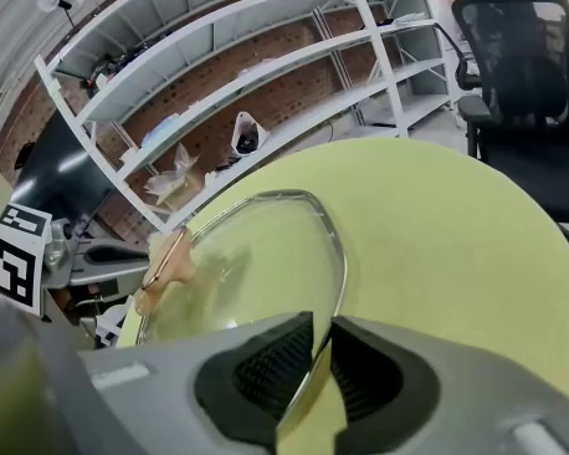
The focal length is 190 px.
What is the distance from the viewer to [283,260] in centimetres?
16.9

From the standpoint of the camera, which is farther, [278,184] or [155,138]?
[155,138]

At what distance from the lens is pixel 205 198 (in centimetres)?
118.0

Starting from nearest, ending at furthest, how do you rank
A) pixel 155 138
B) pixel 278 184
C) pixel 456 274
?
pixel 456 274, pixel 278 184, pixel 155 138

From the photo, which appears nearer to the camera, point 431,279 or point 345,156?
point 431,279

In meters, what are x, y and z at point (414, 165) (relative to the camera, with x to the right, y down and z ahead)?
(0.138, -0.067, 0.166)

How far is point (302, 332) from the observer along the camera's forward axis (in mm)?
90

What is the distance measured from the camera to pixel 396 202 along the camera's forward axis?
150 millimetres

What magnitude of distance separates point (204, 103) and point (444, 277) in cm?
122.4

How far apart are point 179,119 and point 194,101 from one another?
70.2cm

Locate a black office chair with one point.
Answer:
[532, 59]

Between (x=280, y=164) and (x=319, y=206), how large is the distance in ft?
0.71

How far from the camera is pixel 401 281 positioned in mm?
106

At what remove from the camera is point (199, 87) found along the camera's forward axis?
1.34 meters

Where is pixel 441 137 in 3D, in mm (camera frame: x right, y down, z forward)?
(1462, -869, 1281)

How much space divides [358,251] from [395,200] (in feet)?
0.21

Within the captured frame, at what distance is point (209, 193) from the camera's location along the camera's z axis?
117.9cm

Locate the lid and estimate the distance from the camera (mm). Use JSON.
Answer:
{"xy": [246, 262], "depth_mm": 198}

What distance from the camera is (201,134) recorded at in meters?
1.53
